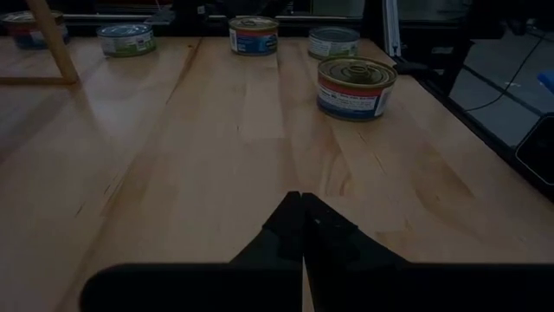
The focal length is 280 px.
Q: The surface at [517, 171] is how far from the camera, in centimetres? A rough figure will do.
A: 24cm
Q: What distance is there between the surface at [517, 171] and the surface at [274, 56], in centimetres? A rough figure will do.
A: 35cm
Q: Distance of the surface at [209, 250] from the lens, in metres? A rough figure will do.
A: 0.17m
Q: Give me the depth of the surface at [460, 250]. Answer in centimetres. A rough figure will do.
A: 18cm
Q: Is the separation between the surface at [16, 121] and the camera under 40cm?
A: yes
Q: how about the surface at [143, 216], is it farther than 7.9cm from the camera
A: yes
